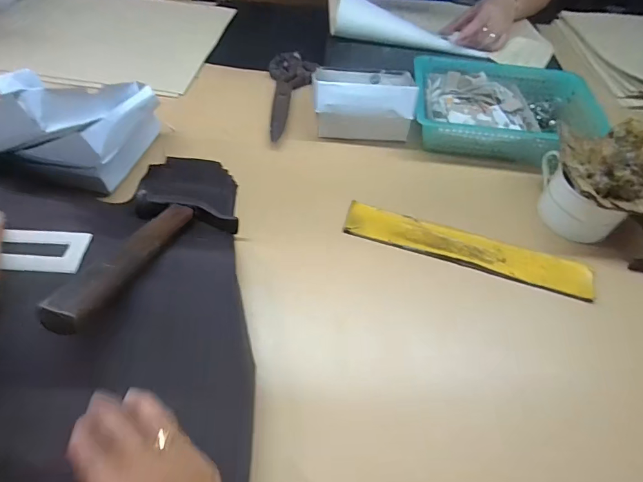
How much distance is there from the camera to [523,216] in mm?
498

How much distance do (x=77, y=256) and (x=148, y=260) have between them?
0.060 meters

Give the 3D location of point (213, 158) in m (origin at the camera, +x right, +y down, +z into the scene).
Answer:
(-0.142, -0.109, 0.519)

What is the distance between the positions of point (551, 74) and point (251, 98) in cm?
47.4

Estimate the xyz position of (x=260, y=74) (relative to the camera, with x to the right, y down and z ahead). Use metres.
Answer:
(-0.098, -0.269, 0.639)

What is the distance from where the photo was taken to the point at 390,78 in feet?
2.030

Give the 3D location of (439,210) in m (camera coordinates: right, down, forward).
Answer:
(0.155, -0.040, 0.518)

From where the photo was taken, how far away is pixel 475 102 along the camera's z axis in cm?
60.8

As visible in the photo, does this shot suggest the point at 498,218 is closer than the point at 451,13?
Yes

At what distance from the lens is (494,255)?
0.449m

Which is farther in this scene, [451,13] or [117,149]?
[451,13]

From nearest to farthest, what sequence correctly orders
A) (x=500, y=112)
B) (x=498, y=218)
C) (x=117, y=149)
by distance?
(x=117, y=149)
(x=498, y=218)
(x=500, y=112)

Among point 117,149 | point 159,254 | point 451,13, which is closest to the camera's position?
point 159,254

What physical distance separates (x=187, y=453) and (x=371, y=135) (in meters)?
0.440

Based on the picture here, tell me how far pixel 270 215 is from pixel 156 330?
0.615 ft

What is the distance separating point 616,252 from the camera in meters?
0.461

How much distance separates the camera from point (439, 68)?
24.15 inches

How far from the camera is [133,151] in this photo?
1.567 feet

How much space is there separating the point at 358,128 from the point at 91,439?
0.452 m

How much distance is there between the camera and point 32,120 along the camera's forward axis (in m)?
0.352

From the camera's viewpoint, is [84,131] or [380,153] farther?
[380,153]

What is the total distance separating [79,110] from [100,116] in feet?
0.071

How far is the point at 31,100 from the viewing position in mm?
348
